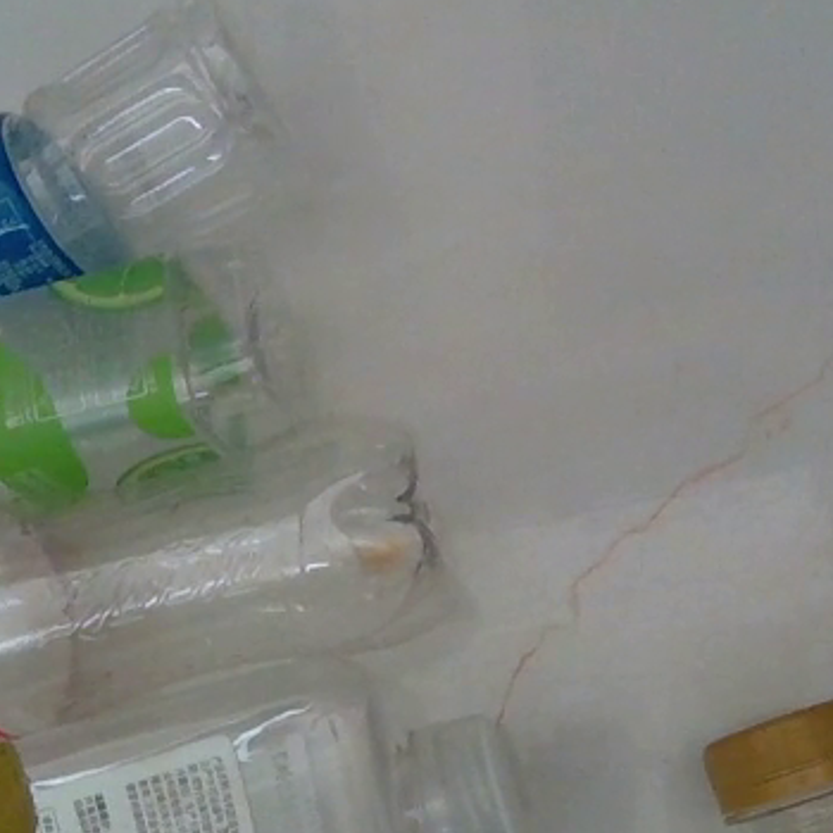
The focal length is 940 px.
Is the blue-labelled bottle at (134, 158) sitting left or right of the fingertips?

left

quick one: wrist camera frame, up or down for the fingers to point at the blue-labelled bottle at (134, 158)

up

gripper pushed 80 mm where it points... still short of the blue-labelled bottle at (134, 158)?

yep

